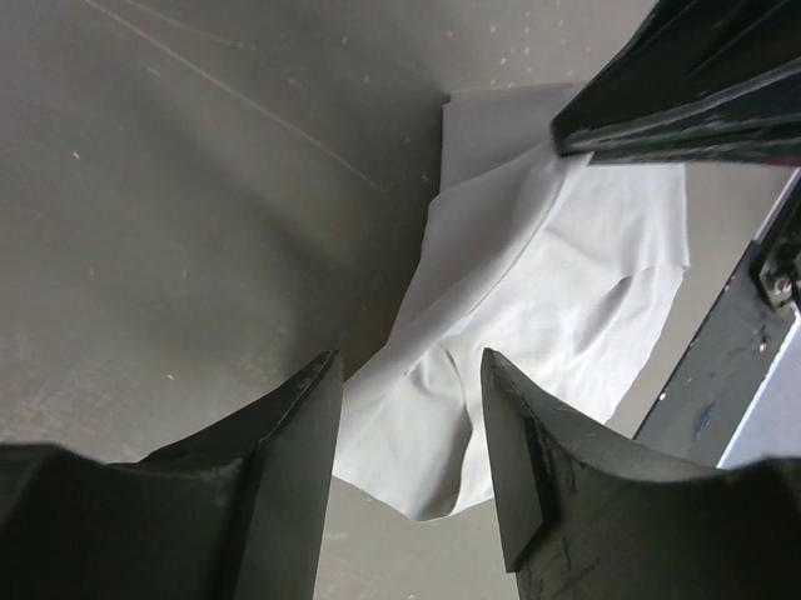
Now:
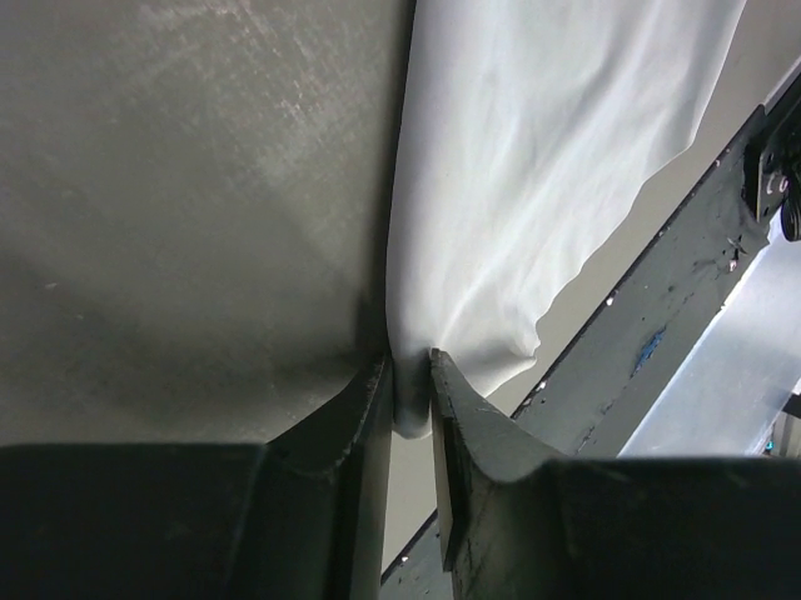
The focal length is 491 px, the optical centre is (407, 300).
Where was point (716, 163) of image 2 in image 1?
[725, 288]
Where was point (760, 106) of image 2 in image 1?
[752, 241]
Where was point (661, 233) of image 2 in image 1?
[692, 343]
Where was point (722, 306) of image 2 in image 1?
[767, 374]
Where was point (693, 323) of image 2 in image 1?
[741, 392]
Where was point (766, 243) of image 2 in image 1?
[796, 319]
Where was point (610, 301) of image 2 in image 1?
[662, 396]
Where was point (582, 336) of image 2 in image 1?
[647, 422]
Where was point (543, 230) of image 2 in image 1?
[605, 374]
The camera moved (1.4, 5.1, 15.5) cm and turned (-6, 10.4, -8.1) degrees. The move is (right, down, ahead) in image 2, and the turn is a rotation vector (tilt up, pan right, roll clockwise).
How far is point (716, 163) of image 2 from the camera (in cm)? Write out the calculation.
Same point in image 1: (725, 288)
Lens distortion: small
With the camera's turn undone = (725, 288) rotated by (6, -10.4, 8.1) degrees = (614, 275)
Shift in y = 275 − 163 = 112 px
Pixels from centre = 275 − 300 = -25 px
Depth = (focal length × move down − pixels from centre × move ahead) ÷ shift = (491 × 5.1 − (-25) × 15.5) ÷ 112 = (2504.1 − (-387.5)) ÷ 112 = 2891.6 ÷ 112 = 25.8 cm
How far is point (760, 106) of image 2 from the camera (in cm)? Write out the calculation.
Same point in image 1: (752, 241)
Lens distortion: small
With the camera's turn undone = (752, 241) rotated by (6, -10.4, 8.1) degrees = (644, 236)
Shift in y = 236 − 106 = 130 px
Pixels from centre = 236 − 300 = -64 px
Depth = (focal length × move down − pixels from centre × move ahead) ÷ shift = (491 × 5.1 − (-64) × 15.5) ÷ 130 = (2504.1 − (-992)) ÷ 130 = 3496.1 ÷ 130 = 26.9 cm
